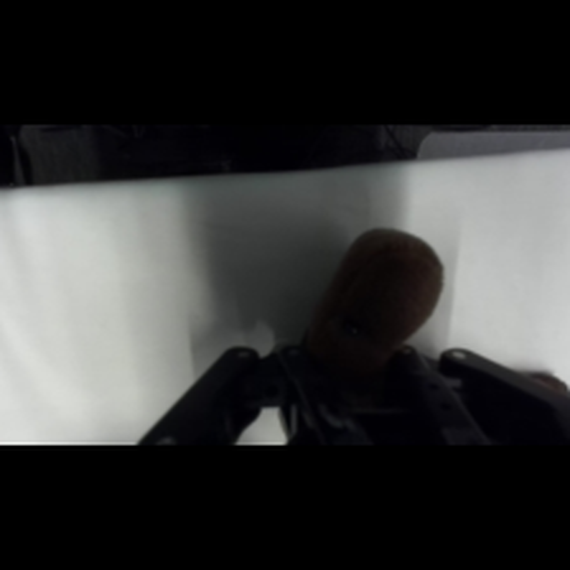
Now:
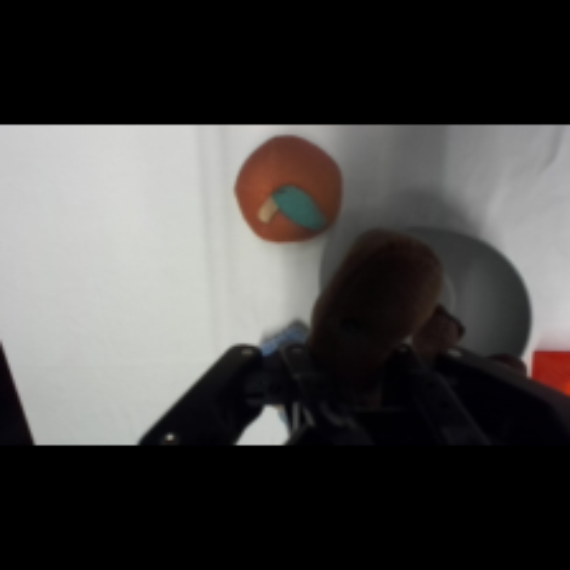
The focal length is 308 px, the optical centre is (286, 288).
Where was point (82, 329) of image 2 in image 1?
out of view
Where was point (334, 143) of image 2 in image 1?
out of view
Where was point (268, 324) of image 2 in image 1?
out of view
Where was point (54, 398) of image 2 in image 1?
out of view
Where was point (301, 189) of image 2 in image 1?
out of view
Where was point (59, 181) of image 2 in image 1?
out of view
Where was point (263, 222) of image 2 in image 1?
out of view
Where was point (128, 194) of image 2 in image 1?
out of view
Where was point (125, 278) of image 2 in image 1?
out of view
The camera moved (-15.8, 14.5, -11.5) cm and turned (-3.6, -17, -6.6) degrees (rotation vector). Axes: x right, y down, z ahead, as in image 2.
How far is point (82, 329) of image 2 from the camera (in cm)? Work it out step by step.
In image 1: out of view, so can't triangulate
Depth by eye ≈ 42.5 cm
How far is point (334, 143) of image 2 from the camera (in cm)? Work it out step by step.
In image 1: out of view, so can't triangulate
Depth by eye ≈ 29.5 cm
